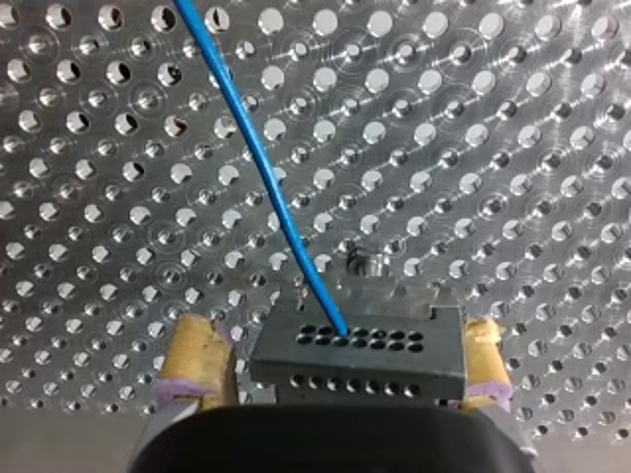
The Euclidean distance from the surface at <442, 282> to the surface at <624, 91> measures 107 mm.
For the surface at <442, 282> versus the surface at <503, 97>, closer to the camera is the surface at <503, 97>.
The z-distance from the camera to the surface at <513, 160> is 246 mm.
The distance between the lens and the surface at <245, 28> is 228 mm.
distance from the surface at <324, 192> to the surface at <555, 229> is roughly 102 mm
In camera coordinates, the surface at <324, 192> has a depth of 258 mm.
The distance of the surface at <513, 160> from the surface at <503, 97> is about 27 mm.
